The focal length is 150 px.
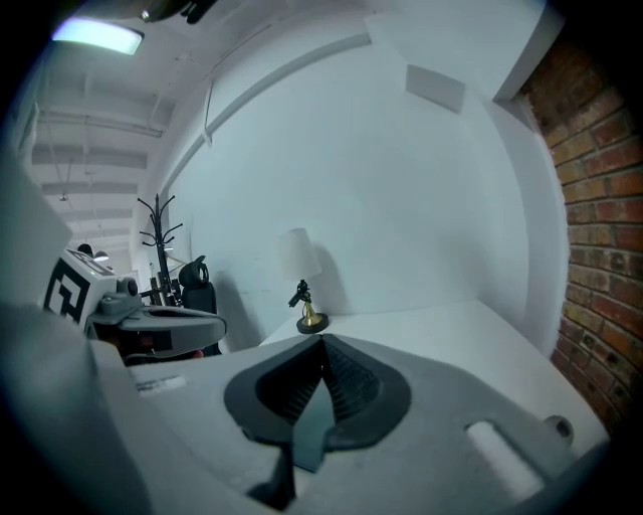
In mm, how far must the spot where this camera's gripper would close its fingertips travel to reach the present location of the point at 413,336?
430

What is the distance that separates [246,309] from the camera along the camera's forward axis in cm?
87.0

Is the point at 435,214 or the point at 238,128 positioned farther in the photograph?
the point at 238,128

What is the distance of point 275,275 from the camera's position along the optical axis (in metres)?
0.750

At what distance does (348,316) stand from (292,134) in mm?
911

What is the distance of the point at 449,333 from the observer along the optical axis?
1.080ft

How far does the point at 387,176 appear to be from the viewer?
516mm

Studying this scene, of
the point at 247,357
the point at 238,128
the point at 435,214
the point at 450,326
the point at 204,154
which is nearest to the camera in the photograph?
the point at 247,357

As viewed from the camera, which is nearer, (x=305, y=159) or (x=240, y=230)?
(x=305, y=159)

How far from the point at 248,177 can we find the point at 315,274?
69.3 cm

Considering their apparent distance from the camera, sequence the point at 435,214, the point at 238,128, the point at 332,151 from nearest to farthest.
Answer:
1. the point at 435,214
2. the point at 332,151
3. the point at 238,128

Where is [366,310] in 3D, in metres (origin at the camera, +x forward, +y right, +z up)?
(0.599, 0.185, -0.227)

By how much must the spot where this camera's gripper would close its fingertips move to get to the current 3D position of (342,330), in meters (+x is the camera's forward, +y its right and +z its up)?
(0.411, 0.081, -0.219)

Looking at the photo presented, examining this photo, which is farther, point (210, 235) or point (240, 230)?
point (210, 235)

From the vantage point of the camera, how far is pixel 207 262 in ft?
3.260

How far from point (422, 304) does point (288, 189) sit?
76.2cm

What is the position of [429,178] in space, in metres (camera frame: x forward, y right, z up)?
(0.459, 0.401, 0.289)

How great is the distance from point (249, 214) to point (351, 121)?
69.0cm

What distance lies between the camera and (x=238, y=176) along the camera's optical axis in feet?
2.612

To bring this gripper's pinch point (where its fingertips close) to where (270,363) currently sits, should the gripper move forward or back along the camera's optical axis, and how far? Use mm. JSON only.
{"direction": "back", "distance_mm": 43}

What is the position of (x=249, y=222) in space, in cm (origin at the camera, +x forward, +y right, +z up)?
(78.6, -40.1, 18.5)

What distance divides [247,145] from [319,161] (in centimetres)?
53.8

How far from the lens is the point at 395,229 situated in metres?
0.529

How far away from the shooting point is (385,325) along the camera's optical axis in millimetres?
481

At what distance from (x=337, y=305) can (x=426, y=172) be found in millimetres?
648

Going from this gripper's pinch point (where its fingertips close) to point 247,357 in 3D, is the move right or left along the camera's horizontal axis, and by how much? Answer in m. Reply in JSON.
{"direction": "left", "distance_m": 0.031}

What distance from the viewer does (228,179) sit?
2.729ft
